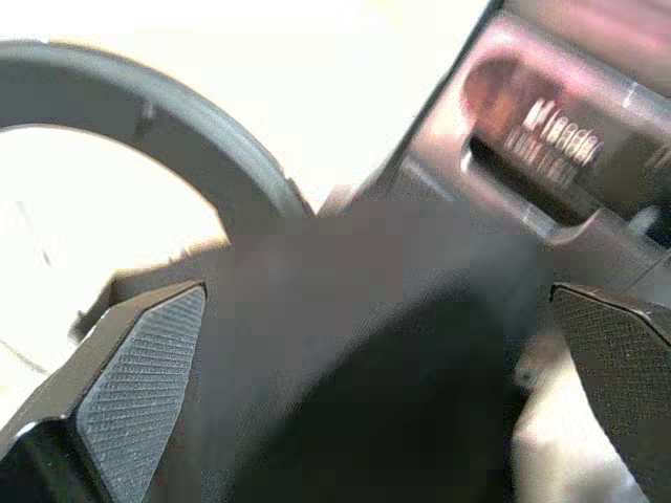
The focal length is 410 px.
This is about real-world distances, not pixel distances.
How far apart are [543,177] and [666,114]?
0.07m

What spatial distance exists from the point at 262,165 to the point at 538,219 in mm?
202

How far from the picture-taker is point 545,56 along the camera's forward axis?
276mm

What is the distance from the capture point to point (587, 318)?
9.2 cm

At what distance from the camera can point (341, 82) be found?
32.5cm

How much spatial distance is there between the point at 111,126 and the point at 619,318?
313 mm

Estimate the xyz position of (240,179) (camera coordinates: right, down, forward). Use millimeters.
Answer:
(-68, -56, 300)

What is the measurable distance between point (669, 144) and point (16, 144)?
431 mm

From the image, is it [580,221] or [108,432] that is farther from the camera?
[580,221]

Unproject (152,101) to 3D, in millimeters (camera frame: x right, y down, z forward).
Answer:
(-123, -107, 278)

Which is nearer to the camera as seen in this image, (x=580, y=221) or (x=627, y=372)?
(x=627, y=372)

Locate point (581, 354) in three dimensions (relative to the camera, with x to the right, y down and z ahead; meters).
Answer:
(0.058, 0.023, 0.095)

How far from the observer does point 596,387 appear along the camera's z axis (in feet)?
0.29

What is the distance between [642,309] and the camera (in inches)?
3.12

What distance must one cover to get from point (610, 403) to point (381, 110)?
29.0cm

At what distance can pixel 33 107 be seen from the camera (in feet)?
0.92

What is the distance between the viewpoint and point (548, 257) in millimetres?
286

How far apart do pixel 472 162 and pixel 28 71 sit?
318 mm

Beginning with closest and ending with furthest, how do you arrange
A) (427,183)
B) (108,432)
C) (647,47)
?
(108,432) < (647,47) < (427,183)

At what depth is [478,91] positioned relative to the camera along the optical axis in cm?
30.5

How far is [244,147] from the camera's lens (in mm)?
300

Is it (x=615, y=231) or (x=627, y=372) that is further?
(x=615, y=231)

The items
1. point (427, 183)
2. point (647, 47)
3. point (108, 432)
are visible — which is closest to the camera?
point (108, 432)
